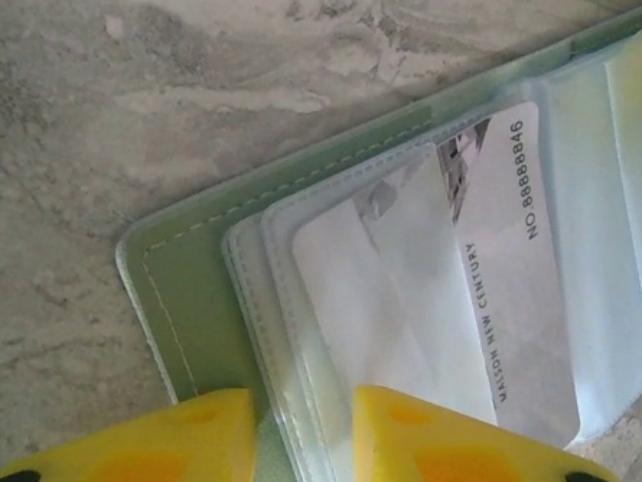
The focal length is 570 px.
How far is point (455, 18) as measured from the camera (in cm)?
10.4

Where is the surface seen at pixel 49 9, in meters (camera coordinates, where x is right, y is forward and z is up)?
(-0.033, 0.065, 0.028)

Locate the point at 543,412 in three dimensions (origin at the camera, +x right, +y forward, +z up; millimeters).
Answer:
(49, 130, -38)

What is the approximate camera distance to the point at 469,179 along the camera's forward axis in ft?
0.341

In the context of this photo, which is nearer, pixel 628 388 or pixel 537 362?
pixel 537 362

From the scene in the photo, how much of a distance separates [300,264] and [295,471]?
3.9cm

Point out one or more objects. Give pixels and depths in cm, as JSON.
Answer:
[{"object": "silvery-white printed credit card", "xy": [501, 290], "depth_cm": 11.4}]

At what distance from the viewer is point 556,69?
0.120 metres

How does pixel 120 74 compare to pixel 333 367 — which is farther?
pixel 333 367

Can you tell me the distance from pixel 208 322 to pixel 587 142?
0.091m

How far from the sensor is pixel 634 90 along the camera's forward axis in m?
0.131

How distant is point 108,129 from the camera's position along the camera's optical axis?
2.88 inches

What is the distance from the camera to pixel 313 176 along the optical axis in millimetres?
93

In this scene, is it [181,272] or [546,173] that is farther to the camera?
[546,173]

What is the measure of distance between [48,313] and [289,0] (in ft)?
0.186

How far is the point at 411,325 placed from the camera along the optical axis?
104 mm

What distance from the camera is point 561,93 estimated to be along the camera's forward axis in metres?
0.117

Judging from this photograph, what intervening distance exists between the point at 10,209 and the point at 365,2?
0.063m
